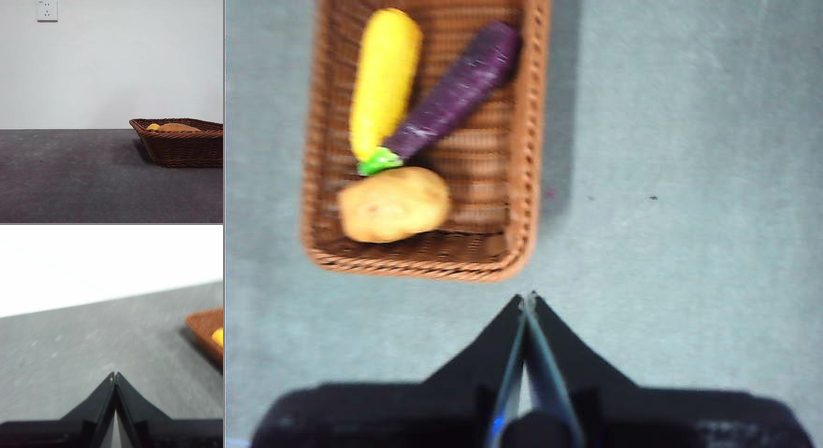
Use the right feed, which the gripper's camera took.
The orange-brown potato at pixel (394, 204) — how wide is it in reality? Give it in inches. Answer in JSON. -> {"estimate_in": 2.2}
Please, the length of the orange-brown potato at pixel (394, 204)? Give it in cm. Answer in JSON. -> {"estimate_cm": 9.1}
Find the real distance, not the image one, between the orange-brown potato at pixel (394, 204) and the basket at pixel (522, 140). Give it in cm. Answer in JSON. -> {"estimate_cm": 10.9}
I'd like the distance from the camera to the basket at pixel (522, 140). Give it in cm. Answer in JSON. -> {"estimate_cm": 32.3}
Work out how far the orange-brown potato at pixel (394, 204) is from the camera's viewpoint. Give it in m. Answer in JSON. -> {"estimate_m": 0.323}
